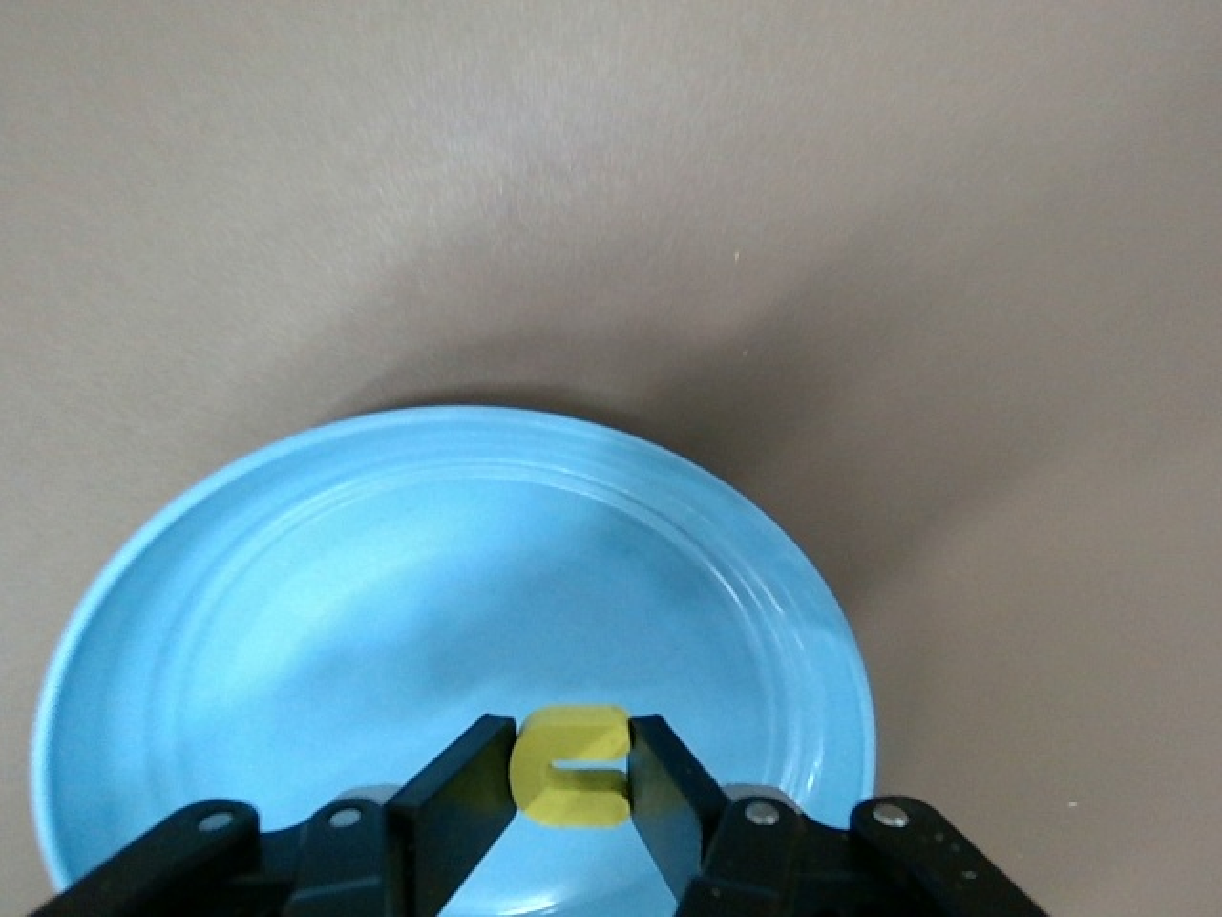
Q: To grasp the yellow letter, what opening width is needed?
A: Approximately 0.023 m.
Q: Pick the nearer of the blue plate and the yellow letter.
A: That would be the yellow letter.
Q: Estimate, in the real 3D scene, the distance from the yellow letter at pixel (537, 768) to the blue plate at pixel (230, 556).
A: ~0.090 m
